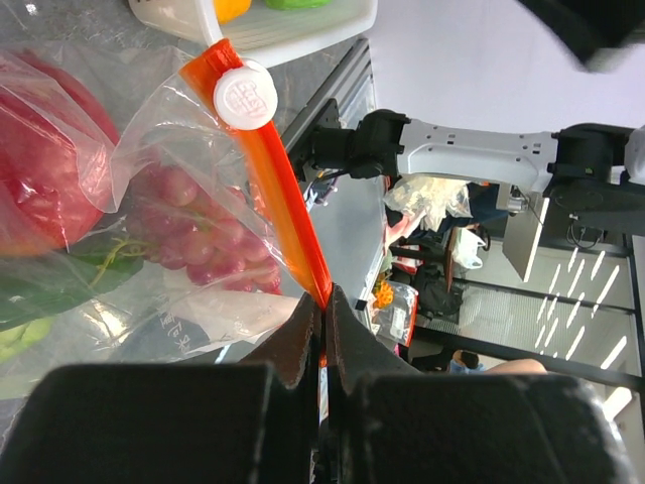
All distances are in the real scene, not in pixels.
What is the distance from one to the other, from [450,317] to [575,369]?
115.9 cm

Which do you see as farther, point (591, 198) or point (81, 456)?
point (591, 198)

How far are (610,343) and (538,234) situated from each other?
3.365m

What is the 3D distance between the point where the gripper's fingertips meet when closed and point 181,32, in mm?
243

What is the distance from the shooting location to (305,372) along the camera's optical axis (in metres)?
0.075

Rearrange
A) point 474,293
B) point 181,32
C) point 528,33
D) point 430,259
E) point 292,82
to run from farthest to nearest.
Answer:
1. point 474,293
2. point 430,259
3. point 528,33
4. point 292,82
5. point 181,32

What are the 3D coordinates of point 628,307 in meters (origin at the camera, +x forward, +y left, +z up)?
(3.581, -2.754, -0.580)

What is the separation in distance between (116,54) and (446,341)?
3858 millimetres

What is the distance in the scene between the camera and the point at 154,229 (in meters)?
0.231

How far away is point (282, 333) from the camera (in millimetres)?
98

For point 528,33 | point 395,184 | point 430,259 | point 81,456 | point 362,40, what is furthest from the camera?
point 430,259

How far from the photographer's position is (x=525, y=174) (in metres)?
0.486

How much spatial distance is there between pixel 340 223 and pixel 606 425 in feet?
2.493

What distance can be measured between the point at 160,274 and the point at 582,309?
14.250 ft

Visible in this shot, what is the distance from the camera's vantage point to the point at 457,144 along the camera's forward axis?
0.506 m

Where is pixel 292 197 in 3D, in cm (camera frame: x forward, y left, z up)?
(11.8, 1.1, 1.4)

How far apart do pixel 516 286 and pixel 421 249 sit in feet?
3.826

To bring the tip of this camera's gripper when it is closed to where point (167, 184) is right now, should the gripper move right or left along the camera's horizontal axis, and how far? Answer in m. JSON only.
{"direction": "left", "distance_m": 0.094}

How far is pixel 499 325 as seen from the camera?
12.886ft

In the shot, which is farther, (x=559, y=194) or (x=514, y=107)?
(x=514, y=107)

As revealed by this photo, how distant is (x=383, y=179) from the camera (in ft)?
3.251

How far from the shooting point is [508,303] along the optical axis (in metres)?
3.943

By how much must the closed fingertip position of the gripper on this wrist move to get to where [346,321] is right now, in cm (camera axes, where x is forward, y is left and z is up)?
(-4.3, -0.6, -0.2)

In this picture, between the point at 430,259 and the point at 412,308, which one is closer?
the point at 412,308

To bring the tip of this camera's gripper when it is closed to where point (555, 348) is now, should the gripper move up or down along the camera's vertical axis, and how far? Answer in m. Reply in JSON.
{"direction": "down", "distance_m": 0.980}

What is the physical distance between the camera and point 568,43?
25.3 centimetres

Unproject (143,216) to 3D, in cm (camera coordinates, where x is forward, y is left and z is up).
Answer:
(23.3, 10.9, 1.6)
